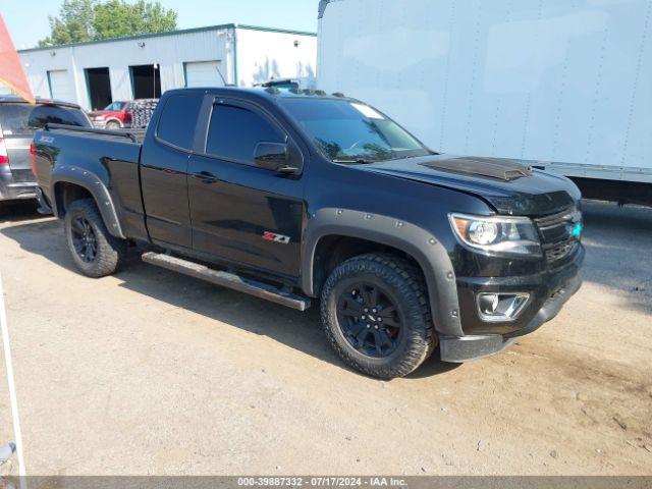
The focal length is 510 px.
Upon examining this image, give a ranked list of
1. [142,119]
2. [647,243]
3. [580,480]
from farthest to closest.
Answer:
[142,119], [647,243], [580,480]

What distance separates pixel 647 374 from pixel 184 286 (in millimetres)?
4127

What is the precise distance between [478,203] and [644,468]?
1.67 m

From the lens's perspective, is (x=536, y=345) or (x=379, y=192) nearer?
(x=379, y=192)

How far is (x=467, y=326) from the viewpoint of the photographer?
308 cm

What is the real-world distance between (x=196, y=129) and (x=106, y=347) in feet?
6.33

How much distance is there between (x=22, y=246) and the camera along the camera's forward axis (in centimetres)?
670

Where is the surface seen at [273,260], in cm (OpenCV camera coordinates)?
(-40, 12, 390)

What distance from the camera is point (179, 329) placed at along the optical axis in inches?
167

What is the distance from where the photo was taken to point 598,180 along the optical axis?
24.5 feet

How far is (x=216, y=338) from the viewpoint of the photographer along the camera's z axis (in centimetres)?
409

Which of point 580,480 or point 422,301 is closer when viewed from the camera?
point 580,480

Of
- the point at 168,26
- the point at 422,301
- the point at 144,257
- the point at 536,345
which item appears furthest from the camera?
the point at 168,26

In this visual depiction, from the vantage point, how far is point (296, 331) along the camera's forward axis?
4.27m

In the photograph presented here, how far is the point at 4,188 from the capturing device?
7102 mm

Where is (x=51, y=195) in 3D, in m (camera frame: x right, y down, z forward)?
(-3.05, -0.55, 5.62)

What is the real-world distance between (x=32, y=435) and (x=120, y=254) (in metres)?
2.71

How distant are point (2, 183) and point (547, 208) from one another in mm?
7116

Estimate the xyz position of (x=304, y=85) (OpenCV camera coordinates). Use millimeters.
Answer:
(-645, -4696, 14898)

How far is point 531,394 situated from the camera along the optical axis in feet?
11.0

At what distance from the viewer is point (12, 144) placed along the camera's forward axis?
7184mm

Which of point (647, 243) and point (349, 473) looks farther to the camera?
point (647, 243)

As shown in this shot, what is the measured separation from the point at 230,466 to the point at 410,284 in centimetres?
149
